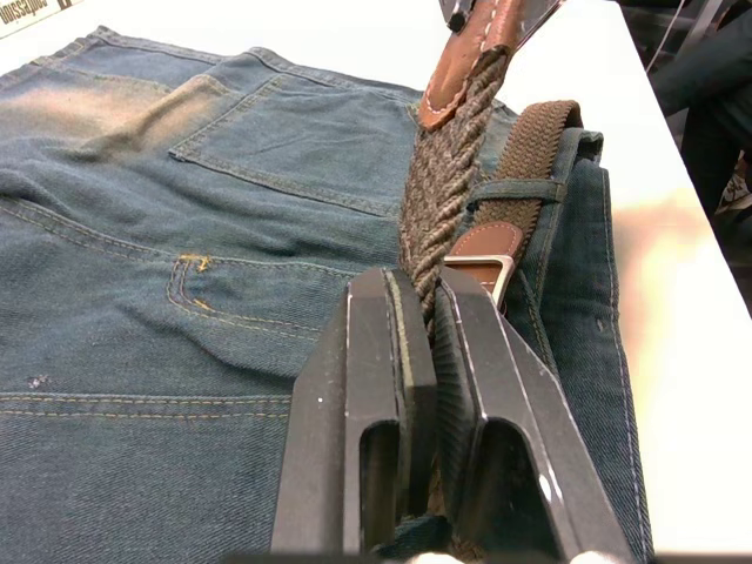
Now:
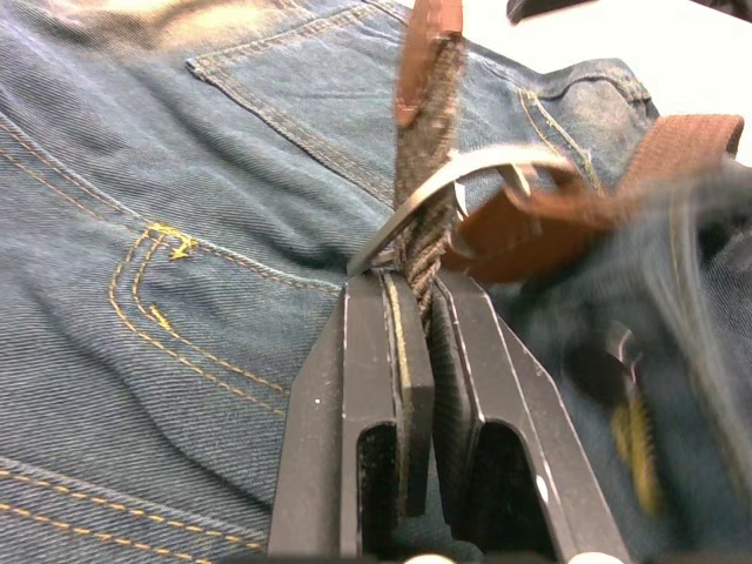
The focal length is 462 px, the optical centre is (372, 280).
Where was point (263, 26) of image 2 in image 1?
[211, 112]
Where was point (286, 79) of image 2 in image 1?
[238, 145]
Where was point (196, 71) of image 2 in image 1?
[177, 156]
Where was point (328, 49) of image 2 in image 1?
[262, 115]
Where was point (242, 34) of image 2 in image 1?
[199, 122]
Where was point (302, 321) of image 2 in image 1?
[287, 284]
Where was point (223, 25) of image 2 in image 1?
[185, 120]
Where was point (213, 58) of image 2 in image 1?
[185, 144]
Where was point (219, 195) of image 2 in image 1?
[217, 229]
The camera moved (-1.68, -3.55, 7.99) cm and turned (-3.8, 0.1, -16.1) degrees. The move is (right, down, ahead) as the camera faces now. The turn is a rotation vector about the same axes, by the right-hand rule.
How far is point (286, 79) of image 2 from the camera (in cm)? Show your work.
Match in image 1: (238, 145)
Lens distortion: small
With the camera's turn undone = (238, 145) rotated by (3.8, -0.1, 16.1) degrees = (282, 78)
Parallax in x = 282 − 286 = -4 px, too small to triangulate
Depth ≈ 22.4 cm
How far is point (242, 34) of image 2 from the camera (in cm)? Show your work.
Match in image 1: (199, 122)
Lens distortion: small
With the camera's turn undone = (199, 122) rotated by (3.8, -0.1, 16.1) degrees = (250, 44)
Parallax in y = 44 − 34 = 10 px
Pixels from centre = 44 − 280 = -236 px
Depth = (focal length × move down − pixels from centre × move ahead) ÷ parallax = (462 × (-3.55) − (-236) × 7.99) ÷ 10 = (-1640.1 − (-1885.64)) ÷ 10 = 245.54 ÷ 10 = 24.6 cm
